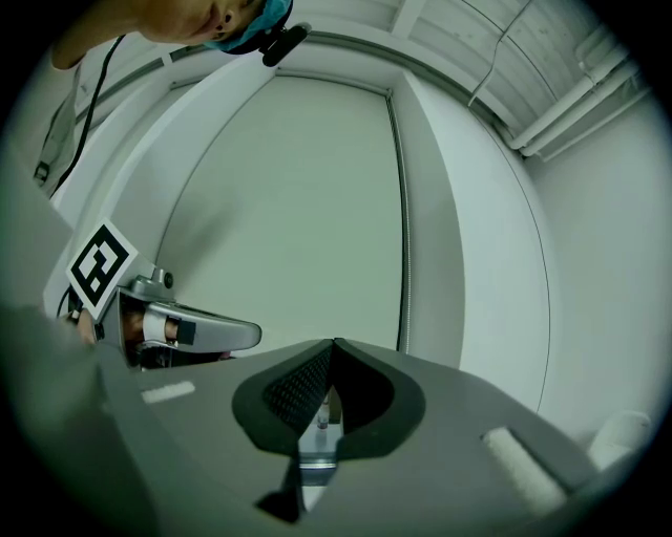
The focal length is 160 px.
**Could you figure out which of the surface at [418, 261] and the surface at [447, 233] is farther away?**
The surface at [418, 261]

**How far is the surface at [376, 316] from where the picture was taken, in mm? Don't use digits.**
Four hundred six millimetres

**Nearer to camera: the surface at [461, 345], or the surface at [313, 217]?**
The surface at [461, 345]

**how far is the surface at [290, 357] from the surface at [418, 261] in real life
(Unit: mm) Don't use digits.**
Four hundred thirty-six millimetres

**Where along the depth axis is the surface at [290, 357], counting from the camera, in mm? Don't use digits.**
Seventy-seven millimetres

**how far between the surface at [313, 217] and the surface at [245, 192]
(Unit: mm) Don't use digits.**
Two hundred eighteen millimetres

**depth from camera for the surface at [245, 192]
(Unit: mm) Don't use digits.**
Three hundred ninety-eight millimetres

